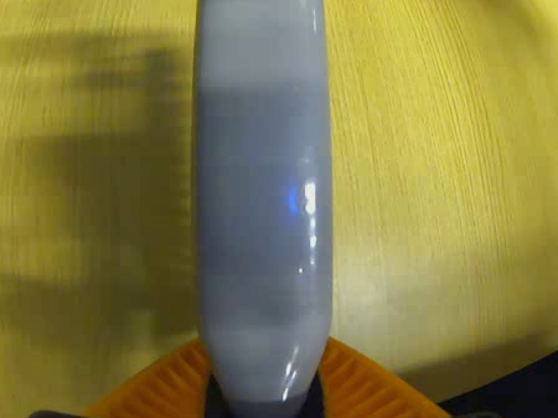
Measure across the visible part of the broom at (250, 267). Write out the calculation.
True span ~ 3.3 cm
Endpoints: (198, 268), (332, 267)
Span in the image = sqrt((332 - 198)**2 + (268 - 267)**2) = 134 px
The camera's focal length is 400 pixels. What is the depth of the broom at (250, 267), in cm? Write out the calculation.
Distance = focal length * true span / span in the image = 400 * 3.3 / 134 = 9.9 cm
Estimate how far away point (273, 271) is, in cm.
8.9
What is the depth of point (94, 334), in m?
0.145
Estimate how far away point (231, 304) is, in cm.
8.8
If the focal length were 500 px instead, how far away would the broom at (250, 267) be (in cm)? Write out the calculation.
Distance = focal length * true span / span in the image = 500 * 3.3 / 134 = 12.3 cm
